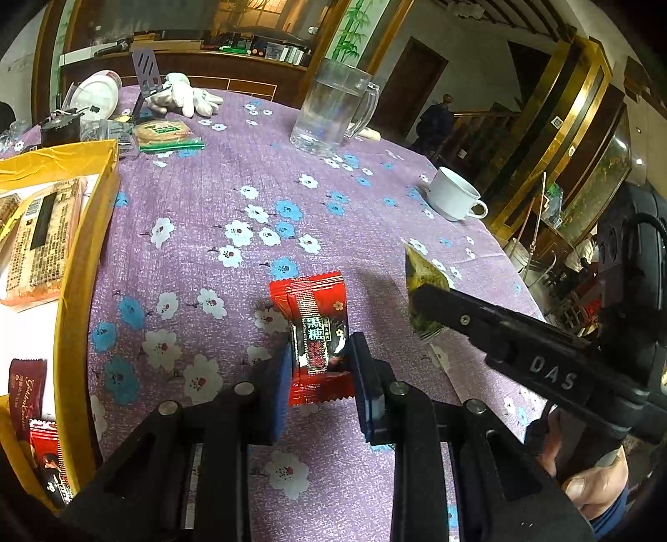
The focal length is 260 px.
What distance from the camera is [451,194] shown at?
0.352 meters

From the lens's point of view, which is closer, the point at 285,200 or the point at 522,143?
the point at 285,200

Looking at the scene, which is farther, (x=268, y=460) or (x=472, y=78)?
(x=472, y=78)

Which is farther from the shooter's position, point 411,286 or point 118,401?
point 411,286

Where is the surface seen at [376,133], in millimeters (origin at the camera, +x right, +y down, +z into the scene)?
(130, -325, 525)

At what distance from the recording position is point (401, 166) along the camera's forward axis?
461 mm

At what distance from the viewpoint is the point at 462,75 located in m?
3.176

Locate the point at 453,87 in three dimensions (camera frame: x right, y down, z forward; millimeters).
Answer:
(2471, -3455, 3376)

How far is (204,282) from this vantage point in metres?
0.150

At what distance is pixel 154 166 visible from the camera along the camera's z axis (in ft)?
0.679

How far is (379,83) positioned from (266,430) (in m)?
4.808

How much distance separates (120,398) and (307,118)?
0.383m

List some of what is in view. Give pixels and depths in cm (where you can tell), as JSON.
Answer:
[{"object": "yellow box", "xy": [81, 259]}, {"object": "red candy packet", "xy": [315, 329], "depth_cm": 11.4}]

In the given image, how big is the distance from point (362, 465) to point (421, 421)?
0.271 feet

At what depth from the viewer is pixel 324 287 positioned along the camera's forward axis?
12.2cm

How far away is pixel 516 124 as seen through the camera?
137.8 cm

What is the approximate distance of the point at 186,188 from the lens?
7.93 inches

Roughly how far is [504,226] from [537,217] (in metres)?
0.351
